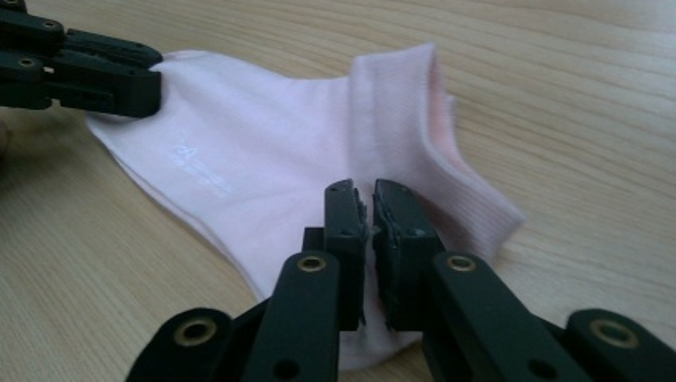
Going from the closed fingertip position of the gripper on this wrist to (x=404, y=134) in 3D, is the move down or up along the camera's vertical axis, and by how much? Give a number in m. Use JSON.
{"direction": "up", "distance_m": 0.022}

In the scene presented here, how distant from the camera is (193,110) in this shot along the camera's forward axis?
6.21 inches

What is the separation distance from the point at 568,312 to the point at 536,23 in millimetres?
113

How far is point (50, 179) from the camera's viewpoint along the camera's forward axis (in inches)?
6.95

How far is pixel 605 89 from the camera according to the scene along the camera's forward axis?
0.12 meters

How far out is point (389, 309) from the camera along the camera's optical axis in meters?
0.08

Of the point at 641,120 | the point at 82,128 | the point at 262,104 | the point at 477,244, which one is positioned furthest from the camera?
the point at 82,128

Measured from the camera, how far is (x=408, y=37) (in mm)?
155

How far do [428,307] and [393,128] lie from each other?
4.9 centimetres

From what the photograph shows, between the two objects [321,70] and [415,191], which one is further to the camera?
[321,70]

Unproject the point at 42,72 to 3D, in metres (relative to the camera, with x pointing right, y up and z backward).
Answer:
(-0.120, 0.048, -0.140)

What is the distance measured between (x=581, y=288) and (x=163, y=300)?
134 mm

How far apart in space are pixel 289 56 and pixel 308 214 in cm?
10.0

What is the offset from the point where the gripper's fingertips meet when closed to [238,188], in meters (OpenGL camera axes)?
(-0.044, 0.007, -0.011)

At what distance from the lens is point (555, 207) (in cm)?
10.4

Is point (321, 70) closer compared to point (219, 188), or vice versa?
point (219, 188)

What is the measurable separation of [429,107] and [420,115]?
12 millimetres

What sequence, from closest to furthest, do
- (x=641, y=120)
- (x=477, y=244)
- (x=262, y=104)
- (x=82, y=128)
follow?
(x=477, y=244) < (x=641, y=120) < (x=262, y=104) < (x=82, y=128)

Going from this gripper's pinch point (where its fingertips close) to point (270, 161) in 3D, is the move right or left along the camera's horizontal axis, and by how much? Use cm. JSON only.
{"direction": "left", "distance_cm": 3.3}

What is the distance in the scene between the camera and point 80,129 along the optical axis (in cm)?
19.0

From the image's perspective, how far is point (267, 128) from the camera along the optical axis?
5.11 inches

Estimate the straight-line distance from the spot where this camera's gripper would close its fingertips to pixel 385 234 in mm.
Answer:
32

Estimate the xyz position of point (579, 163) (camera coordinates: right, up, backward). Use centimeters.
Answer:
(7.6, 0.9, -10.8)

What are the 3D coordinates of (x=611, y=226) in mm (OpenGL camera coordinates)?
(77, -10, -97)

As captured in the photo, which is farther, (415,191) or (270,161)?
(270,161)

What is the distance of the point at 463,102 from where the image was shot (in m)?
0.13
